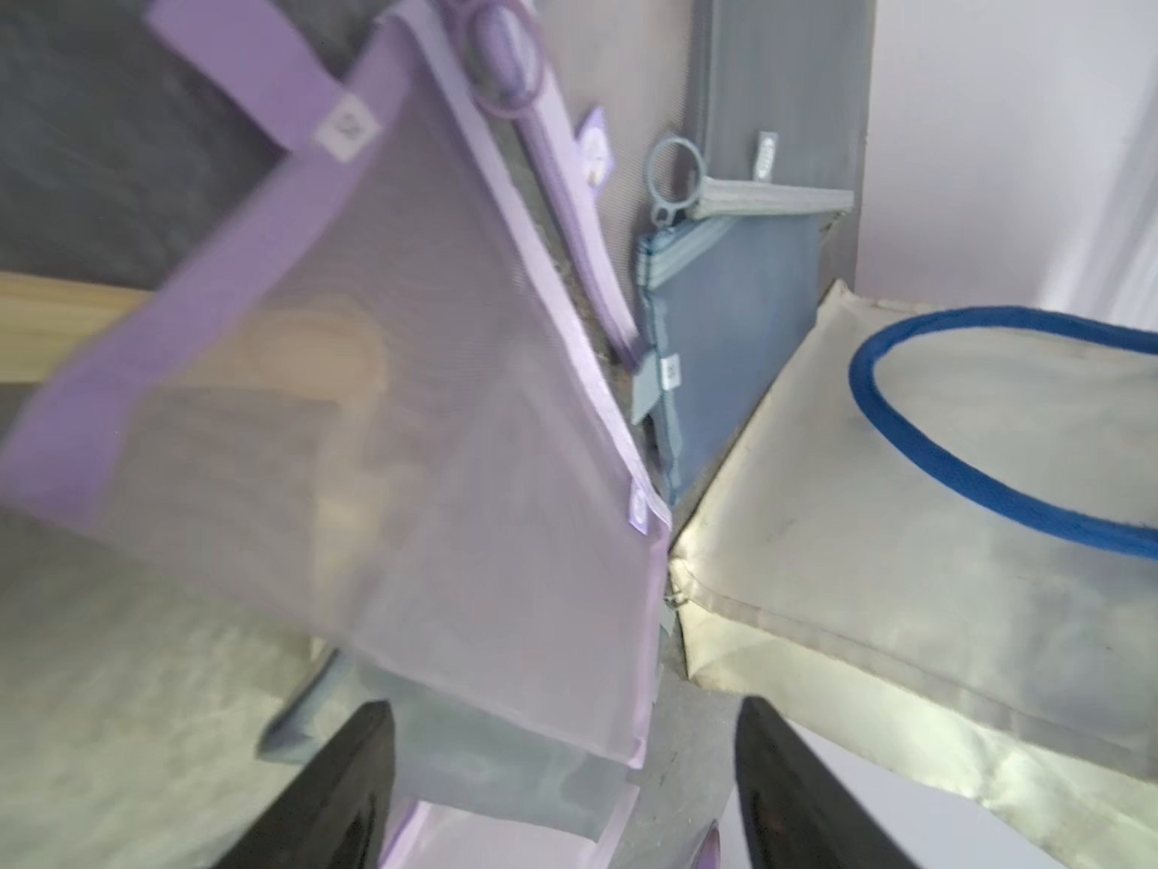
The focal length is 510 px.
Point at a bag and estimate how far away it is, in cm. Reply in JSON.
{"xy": [1032, 668], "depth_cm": 21.7}
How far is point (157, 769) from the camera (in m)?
0.11
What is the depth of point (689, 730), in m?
0.44
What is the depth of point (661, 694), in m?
0.36
